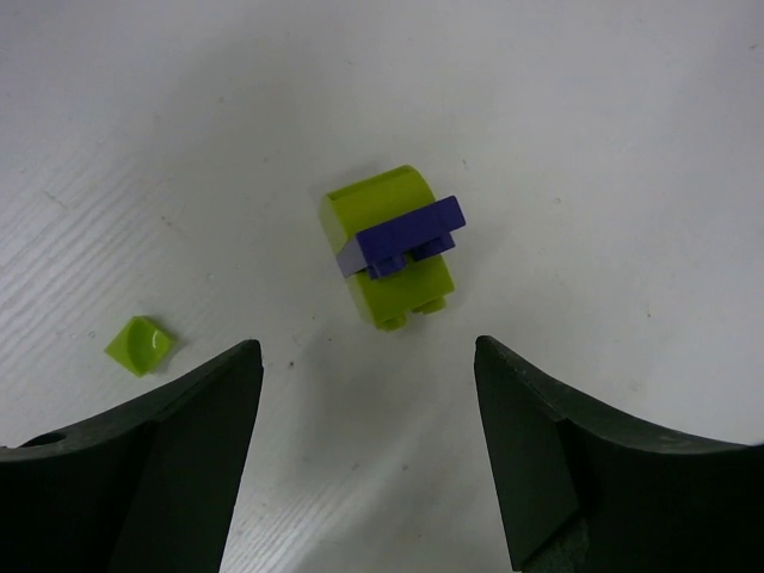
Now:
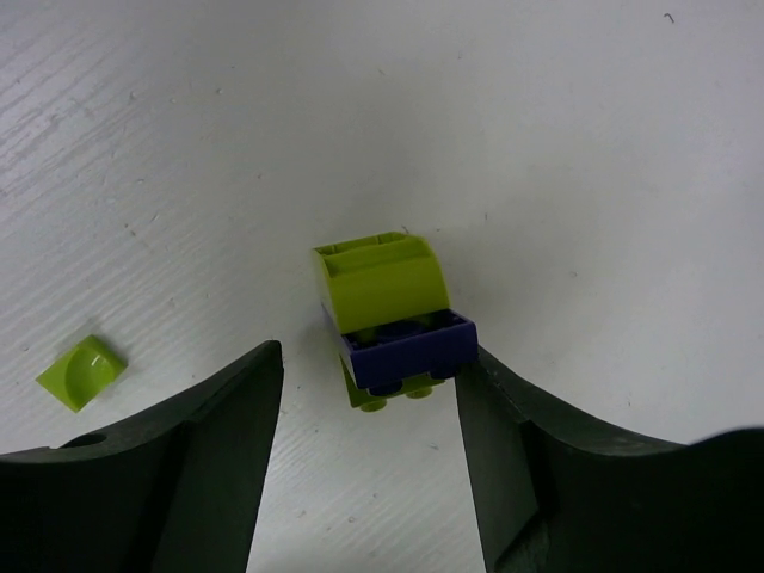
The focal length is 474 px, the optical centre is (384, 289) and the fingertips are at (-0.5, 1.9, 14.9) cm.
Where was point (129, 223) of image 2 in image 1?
[165, 216]
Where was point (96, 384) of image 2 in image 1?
[155, 354]
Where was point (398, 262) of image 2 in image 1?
[388, 179]
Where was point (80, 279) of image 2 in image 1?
[131, 268]
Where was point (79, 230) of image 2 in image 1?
[125, 228]
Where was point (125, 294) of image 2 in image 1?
[169, 275]
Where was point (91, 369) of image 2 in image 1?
[149, 340]
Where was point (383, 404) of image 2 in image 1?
[403, 318]
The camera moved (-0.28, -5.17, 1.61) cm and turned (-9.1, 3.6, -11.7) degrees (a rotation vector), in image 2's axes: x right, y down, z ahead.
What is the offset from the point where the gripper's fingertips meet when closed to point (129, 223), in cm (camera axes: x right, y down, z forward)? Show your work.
Same point in image 1: (165, 216)
Lens distortion: small
Corrected for the turn = (165, 216) rotated by (9.1, -3.6, 11.7) degrees = (146, 83)
Parallax in y = 83 − 223 = -140 px
Pixels from centre = 83 − 289 = -206 px
Depth = (focal length × move down − pixels from centre × move ahead) ÷ parallax = (474 × (-5.17) − (-206) × 1.61) ÷ (-140) = (-2450.58 − (-331.66)) ÷ (-140) = -2118.92 ÷ (-140) = 15.1 cm
Right of the camera = (x − centre x) × depth ÷ focal length = (129 − 384) × 15.1 ÷ 474 = -8.1 cm
Down from the camera = (y − centre y) × depth ÷ focal length = (223 − 289) × 15.1 ÷ 474 = -2.1 cm
From the fingertips = (right, down, depth) − fingertips = (-8.1, -2.1, 15.1) − (-0.5, 1.9, 14.9) = (-7.6, -4.0, 0.2) cm
Between the fingers? no
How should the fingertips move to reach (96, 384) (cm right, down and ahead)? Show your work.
Same point in image 1: (155, 354)
Lens distortion: small
Corrected for the turn = (155, 354) rotated by (9.1, -3.6, 11.7) degrees = (117, 227)
Parallax in y = 227 − 384 = -157 px
Pixels from centre = 227 − 289 = -62 px
Depth = (focal length × move down − pixels from centre × move ahead) ÷ parallax = (474 × (-5.17) − (-62) × 1.61) ÷ (-157) = (-2450.58 − (-99.82)) ÷ (-157) = -2350.76 ÷ (-157) = 15.0 cm
Right of the camera ≈ -9.3 cm
Down from the camera ≈ 3.0 cm
From the fingertips = (right, down, depth) − fingertips = (-9.3, 3.0, 15.0) − (-0.5, 1.9, 14.9) = (-8.8, 1.1, 0.1) cm
Between the fingers? no
